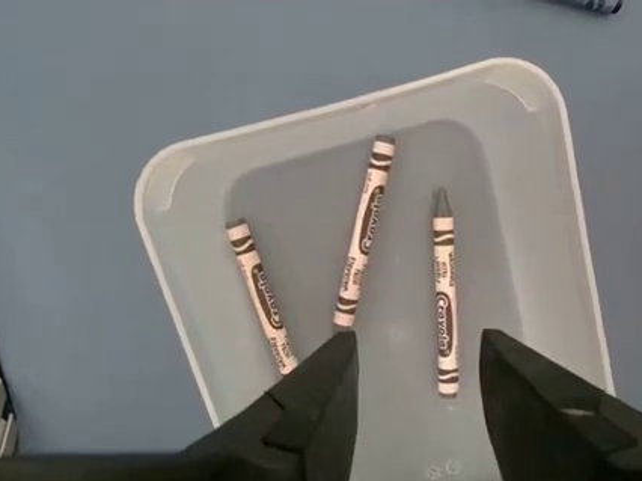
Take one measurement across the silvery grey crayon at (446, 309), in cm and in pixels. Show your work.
True size ≈ 9.1 cm
Edges: (442, 187), (449, 397)
Size in the image = √((449 - 442)² + (397 - 187)²) = 210 px
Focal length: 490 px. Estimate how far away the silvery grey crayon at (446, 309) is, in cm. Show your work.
Depth = focal length × true size / size in the image = 490 × 9.1 / 210 = 21.2 cm
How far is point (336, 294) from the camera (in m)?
0.213
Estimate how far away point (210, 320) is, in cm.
21.3
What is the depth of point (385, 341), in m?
0.218
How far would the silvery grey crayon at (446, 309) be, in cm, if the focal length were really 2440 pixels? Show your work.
Depth = focal length × true size / size in the image = 2440 × 9.1 / 210 = 105.7 cm
